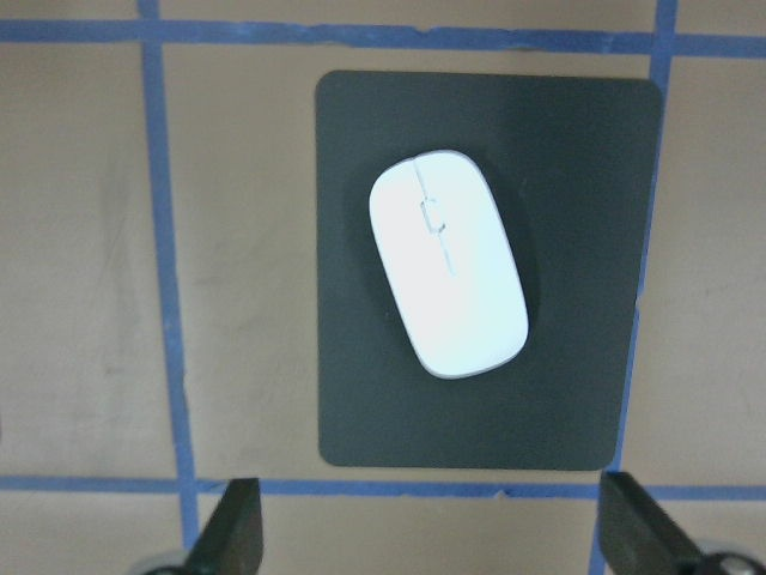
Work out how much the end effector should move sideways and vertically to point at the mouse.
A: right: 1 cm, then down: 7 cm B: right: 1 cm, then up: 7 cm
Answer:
B
